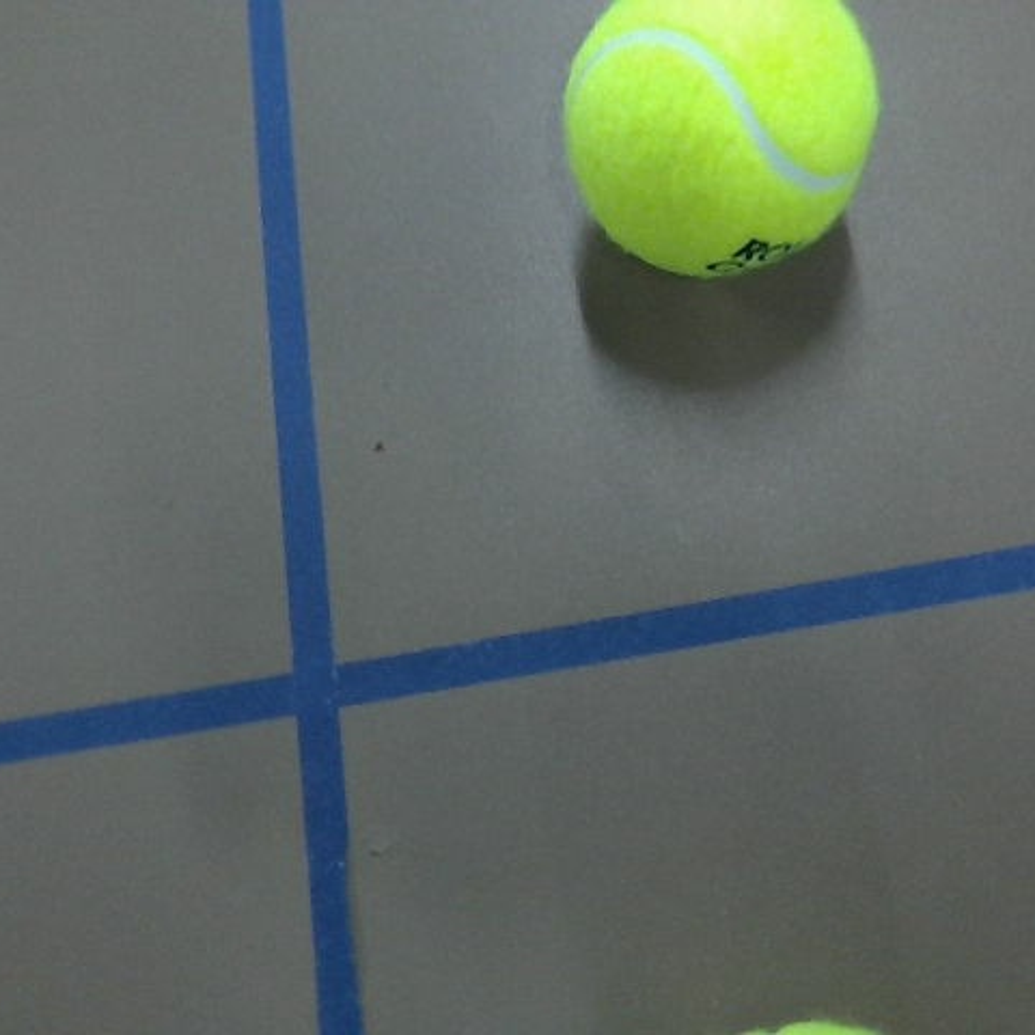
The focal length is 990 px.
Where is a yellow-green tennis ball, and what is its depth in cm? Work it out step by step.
Position in the image: (719, 117)
Edge pixels: (568, 139), (872, 139)
Apparent span = 872 - 568 = 304 px
True span: about 6.5 cm
Distance = focal length * true span / apparent span = 990 * 6.5 / 304 = 21.2 cm
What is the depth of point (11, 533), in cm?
25.4
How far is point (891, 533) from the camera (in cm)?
23.4
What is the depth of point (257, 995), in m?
0.222
